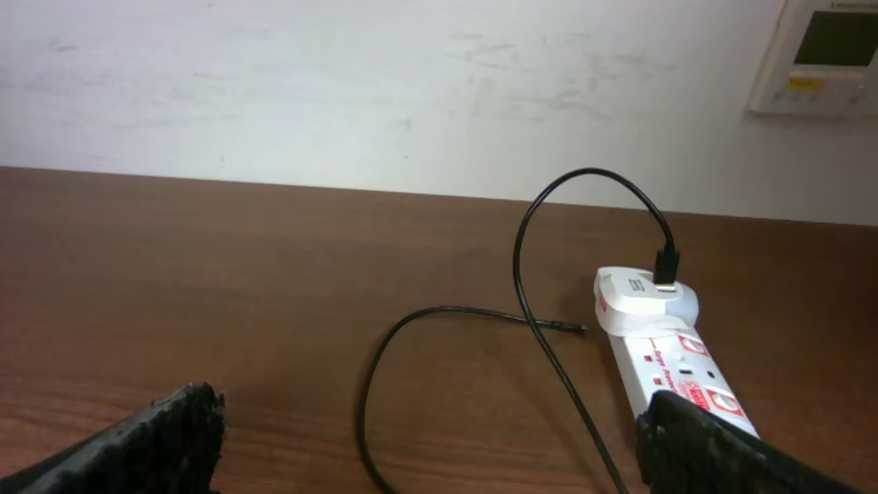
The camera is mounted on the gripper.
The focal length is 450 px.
How much does the wrist need to advance for the fingertips to be even with the adapter @ (645, 298)? A rough figure will do. Reply in plain English.

0.21 meters or so.

Which side of the fingers is the adapter @ (645, 298) on, and how far over? A rough figure will do. Reply in plain English.

From here, 0.15 meters to the right.

Distance from the jaw tips to the strip @ (681, 371) along the approach axis? A rough figure will do. Reply in plain English.

0.17 meters or so.

Tell me the sideways offset of the strip @ (681, 371) relative to the end effector. A rough figure will do. Reply in plain English.

It comes to 0.17 meters to the right.

